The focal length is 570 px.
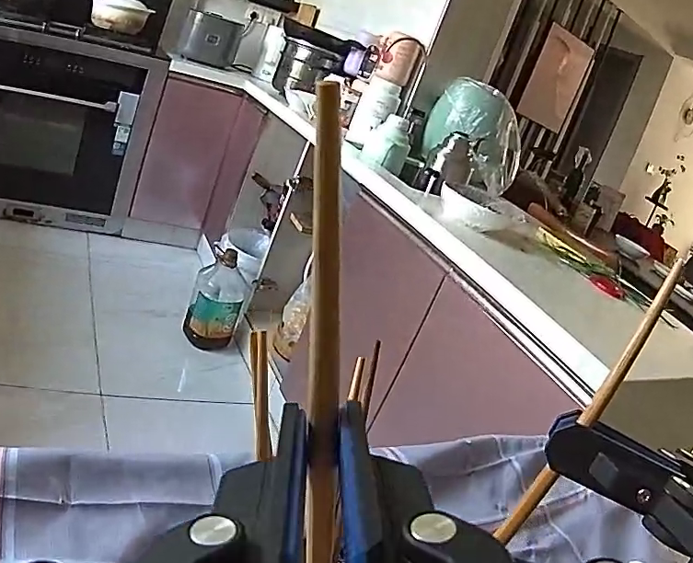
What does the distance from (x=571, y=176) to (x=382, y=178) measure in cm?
185.4

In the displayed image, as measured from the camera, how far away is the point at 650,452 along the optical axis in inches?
7.30

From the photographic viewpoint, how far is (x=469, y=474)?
552 mm

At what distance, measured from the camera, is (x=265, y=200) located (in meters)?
2.083

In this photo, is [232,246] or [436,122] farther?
[232,246]

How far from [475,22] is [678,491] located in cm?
188.1

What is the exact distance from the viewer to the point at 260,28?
2.547m

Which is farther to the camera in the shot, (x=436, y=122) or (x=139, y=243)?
(x=139, y=243)

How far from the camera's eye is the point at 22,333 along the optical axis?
1539 mm

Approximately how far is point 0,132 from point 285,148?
3.795ft

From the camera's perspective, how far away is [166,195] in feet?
7.658

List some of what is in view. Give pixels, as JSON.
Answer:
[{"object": "wooden chopstick", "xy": [326, 270]}]

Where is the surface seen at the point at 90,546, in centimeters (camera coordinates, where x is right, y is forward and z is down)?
(-16.6, 31.5, 17.6)

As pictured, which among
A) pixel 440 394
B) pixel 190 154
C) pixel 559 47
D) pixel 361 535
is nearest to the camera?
pixel 361 535

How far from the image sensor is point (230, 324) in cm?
187.3

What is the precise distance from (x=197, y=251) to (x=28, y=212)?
77.7 cm

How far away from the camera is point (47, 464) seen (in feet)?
1.149

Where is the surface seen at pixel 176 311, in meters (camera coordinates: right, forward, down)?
(-0.622, 2.012, 0.110)
